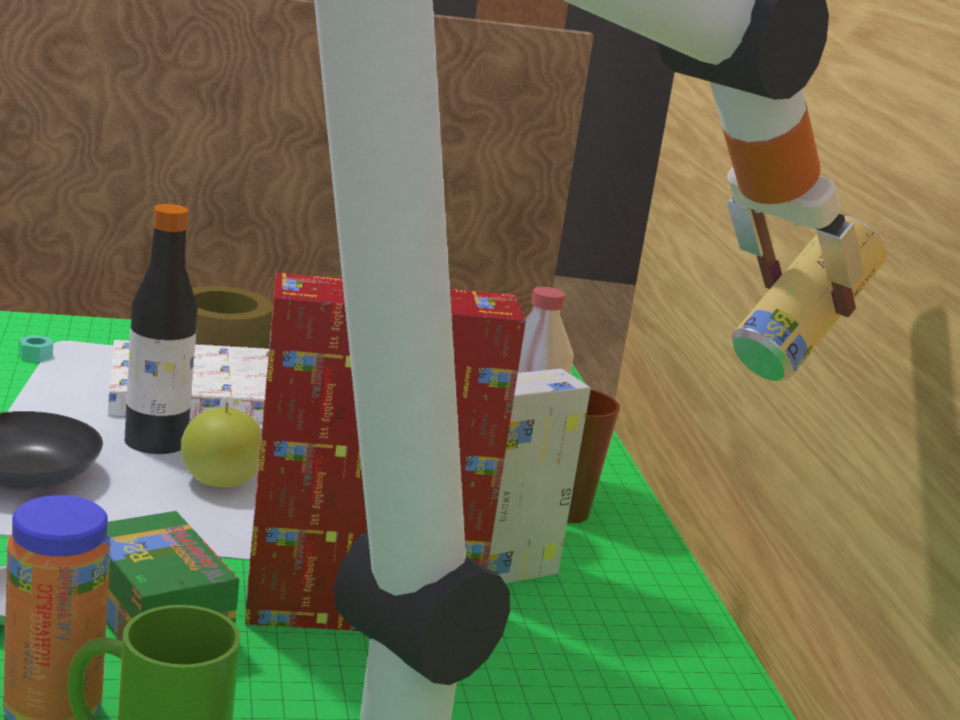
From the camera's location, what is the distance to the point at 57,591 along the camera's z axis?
3.037 ft

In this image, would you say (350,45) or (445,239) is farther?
(445,239)

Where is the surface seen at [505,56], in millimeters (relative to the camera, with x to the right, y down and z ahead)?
(31, -372, 1802)

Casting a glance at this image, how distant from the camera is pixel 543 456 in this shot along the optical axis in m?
1.21

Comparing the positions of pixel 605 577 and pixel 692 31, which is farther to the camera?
pixel 605 577

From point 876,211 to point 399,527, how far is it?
57.4 cm

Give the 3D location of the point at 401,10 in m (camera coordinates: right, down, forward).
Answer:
(-0.036, -0.162, 0.683)

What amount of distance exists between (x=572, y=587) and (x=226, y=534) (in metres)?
0.30

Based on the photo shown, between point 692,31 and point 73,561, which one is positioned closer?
point 692,31

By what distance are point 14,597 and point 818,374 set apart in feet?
2.33

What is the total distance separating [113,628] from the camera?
109.0 cm

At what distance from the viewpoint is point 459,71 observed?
1799mm

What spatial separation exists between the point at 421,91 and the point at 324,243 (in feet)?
3.79

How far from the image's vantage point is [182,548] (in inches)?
43.58

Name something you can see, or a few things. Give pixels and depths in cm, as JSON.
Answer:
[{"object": "nut", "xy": [35, 348], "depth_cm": 154.2}]

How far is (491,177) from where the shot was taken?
1.86 metres

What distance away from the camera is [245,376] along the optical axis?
1518 mm

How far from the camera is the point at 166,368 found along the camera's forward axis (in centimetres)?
135.2
